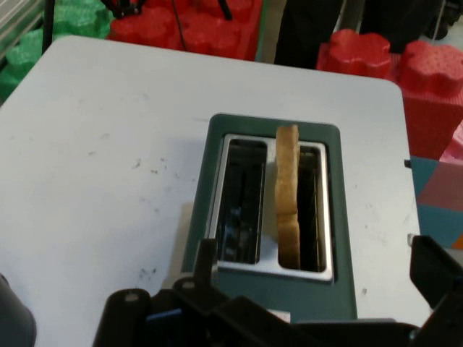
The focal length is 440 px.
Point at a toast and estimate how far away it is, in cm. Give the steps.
Position in the image: (288, 150)
Opposite edges: (275, 196), (296, 196)
Size in the image = 296 − 275 = 21 px
True size ≈ 1.5 cm
Distance from the camera = focal length × true size / size in the image = 440 × 1.5 / 21 = 31.4 cm
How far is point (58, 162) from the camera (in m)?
0.582
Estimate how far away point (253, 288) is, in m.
0.304
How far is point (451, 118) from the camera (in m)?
0.885
